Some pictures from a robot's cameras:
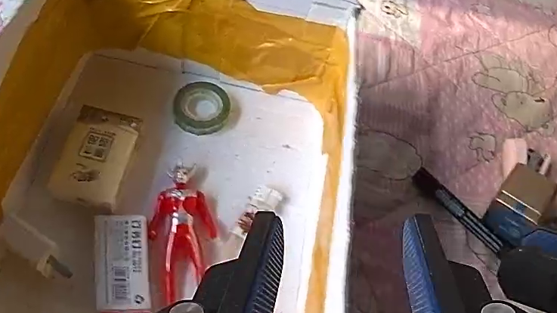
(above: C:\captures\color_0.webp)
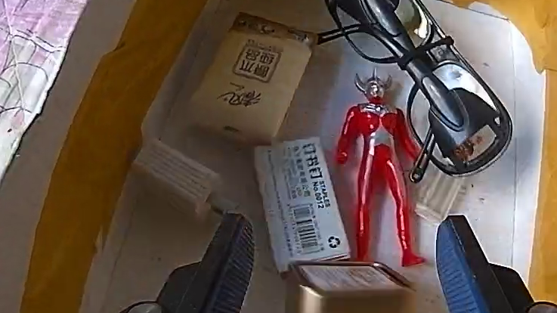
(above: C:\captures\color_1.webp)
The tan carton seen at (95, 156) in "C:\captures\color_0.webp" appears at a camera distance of 29.8cm.
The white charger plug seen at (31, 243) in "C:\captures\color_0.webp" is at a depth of 24.2cm.
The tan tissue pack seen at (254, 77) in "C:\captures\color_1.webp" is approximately 5.2cm in width.
